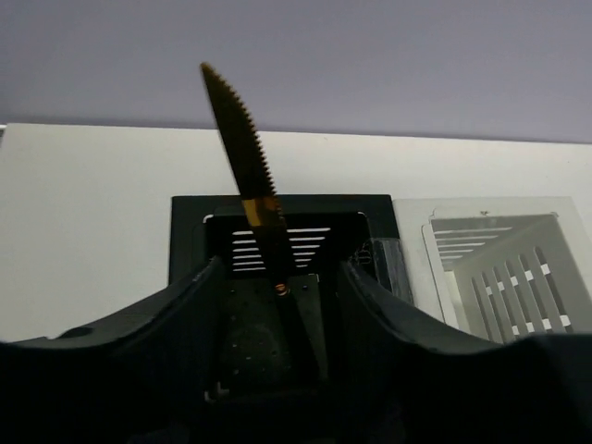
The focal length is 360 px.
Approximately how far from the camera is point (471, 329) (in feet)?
0.877

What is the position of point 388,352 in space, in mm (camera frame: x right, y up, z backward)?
(19, -26, -74)

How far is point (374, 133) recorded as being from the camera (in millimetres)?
364

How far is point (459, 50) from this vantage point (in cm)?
27.8

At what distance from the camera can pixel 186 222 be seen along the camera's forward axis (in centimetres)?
15.8

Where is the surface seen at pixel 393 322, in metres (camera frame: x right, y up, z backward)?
(0.023, -0.023, -0.084)

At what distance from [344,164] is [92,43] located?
0.723ft

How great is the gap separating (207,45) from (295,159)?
0.121 metres

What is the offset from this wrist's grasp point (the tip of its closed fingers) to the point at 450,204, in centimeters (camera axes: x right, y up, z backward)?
(8.6, 2.8, -3.5)

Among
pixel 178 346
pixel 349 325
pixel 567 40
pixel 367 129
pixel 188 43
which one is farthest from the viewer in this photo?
pixel 367 129

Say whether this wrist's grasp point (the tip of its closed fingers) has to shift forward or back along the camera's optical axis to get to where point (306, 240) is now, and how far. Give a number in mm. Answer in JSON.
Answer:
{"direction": "forward", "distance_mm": 51}

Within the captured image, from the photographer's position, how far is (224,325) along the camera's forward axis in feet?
0.805

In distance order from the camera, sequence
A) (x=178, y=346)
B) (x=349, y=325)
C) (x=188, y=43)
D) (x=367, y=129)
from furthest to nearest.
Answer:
(x=367, y=129) → (x=188, y=43) → (x=349, y=325) → (x=178, y=346)

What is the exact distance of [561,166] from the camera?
15.13 inches

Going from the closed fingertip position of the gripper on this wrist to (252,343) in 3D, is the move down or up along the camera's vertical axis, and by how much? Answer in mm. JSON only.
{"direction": "down", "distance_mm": 63}

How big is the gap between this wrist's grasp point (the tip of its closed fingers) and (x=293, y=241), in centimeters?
5.2

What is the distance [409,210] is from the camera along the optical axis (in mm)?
180

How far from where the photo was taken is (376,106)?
329 millimetres

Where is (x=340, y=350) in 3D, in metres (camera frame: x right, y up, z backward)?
(0.030, -0.081, -0.234)

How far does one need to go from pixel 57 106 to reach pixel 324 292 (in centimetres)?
26.9

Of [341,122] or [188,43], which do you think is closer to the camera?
[188,43]

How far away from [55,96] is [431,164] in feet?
1.115

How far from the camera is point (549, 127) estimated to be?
37.4 centimetres

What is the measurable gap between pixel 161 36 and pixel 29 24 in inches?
3.26

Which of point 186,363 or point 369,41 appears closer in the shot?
point 186,363

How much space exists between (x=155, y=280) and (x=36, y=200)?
0.118 metres

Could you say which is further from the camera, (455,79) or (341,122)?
(341,122)
